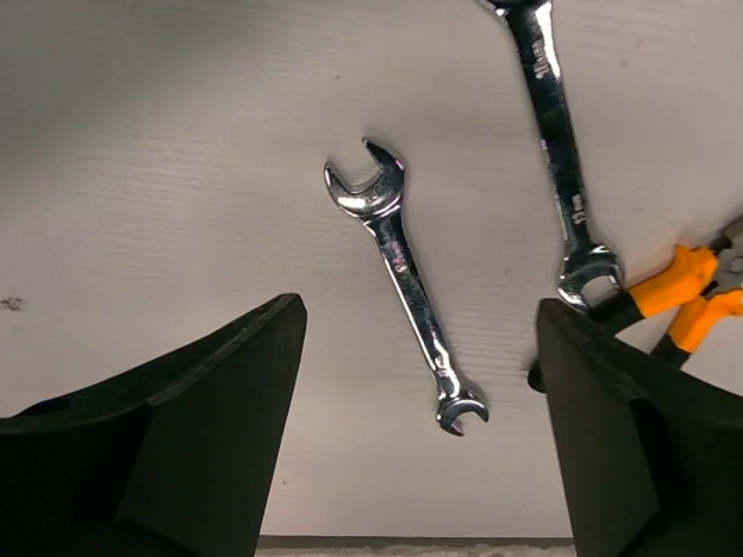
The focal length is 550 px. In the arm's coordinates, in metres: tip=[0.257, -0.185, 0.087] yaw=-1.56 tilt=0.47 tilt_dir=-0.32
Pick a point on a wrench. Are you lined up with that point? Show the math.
Wrench: at (377, 205)
Where the gripper would land: (399, 214)
Offset right in the image ≈ -0.008 m
Offset up in the image ≈ 0.005 m
Image right, in the arm's axes = (cos(yaw), sin(yaw)) = (cos(-1.56), sin(-1.56)) = (0.011, -1.000)
Image up, in the arm's axes = (-sin(yaw), cos(yaw)) = (1.000, 0.011)
Move = offset right · image right + offset up · image up = -0.008 · (0.011, -1.000) + 0.005 · (1.000, 0.011) = (0.005, 0.008) m
New position = tip + move = (0.257, -0.185) + (0.005, 0.008) = (0.262, -0.177) m
Length of the move = √(0.005² + 0.008²) = 0.009 m
Lined up (within 0.02 m)? 0.009 < 0.02, so yes
